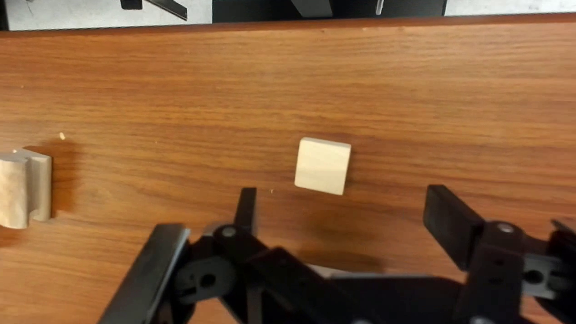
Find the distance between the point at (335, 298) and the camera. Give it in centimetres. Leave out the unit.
7.7
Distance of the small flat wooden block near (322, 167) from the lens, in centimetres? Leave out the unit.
21.5
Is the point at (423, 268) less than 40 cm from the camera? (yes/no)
Yes
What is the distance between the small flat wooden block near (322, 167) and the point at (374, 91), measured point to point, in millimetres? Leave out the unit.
58
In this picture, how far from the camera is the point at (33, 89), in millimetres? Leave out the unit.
265
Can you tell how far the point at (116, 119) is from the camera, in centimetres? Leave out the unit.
25.4
